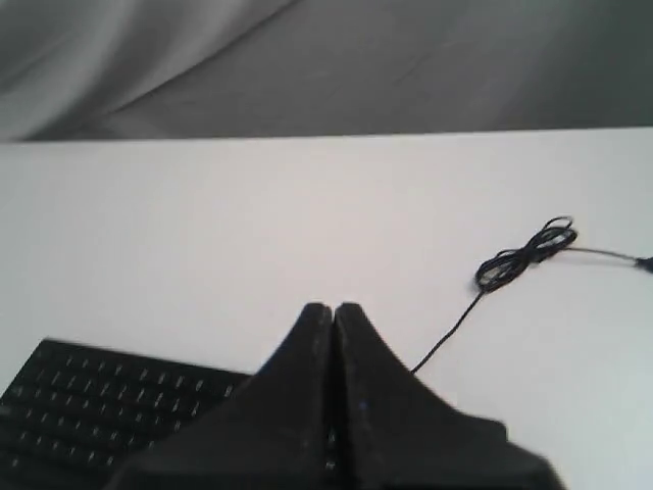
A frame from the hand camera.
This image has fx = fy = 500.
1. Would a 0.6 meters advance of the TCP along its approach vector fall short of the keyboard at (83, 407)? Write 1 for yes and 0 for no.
0
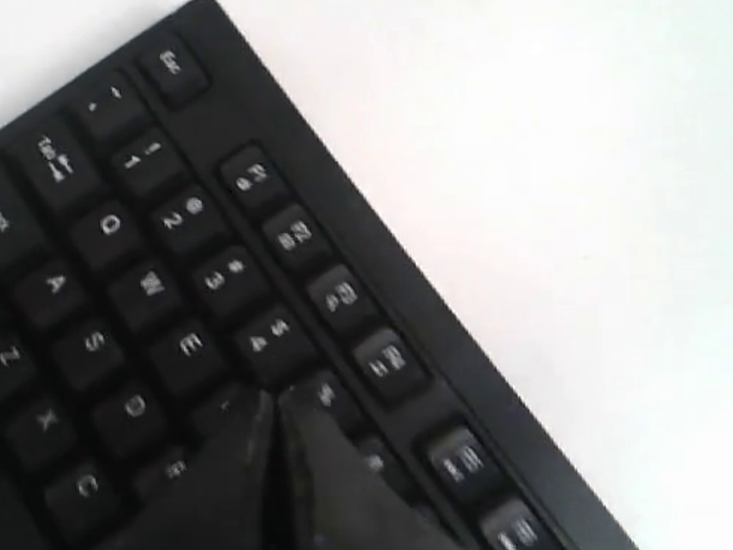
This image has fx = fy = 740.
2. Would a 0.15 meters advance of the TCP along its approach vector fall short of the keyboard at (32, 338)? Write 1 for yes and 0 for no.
0
